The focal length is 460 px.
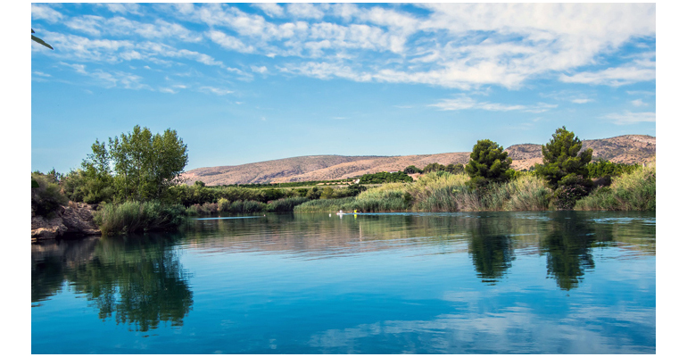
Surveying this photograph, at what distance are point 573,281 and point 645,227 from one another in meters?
8.24

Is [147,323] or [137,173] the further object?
[137,173]

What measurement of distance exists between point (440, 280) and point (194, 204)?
40.7 meters

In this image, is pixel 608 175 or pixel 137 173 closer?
pixel 137 173

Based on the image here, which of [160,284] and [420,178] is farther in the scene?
[420,178]

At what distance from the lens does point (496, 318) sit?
421cm

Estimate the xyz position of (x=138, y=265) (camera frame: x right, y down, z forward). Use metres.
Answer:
(-3.82, 1.62, 8.58)

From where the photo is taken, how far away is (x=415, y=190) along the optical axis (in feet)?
112

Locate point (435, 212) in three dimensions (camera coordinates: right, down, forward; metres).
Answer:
(5.71, 2.12, 28.42)

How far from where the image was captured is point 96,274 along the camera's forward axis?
300 inches

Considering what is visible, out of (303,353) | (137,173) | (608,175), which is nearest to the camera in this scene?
(303,353)

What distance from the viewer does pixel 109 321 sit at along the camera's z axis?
15.1 feet

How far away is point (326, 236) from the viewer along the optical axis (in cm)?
1396

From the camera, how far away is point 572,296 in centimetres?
488

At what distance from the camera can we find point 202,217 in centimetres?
3622

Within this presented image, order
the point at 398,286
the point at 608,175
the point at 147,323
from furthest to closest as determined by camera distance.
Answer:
the point at 608,175 → the point at 398,286 → the point at 147,323

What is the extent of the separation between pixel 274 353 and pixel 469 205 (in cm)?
2647

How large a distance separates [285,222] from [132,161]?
7.70 m

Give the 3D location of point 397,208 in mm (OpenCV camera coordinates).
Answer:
(3952, 2188, 33656)

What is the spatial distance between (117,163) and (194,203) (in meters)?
25.2

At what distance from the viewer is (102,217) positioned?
17.2 meters

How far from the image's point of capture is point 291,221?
2425 cm

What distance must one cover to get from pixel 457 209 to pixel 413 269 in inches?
919
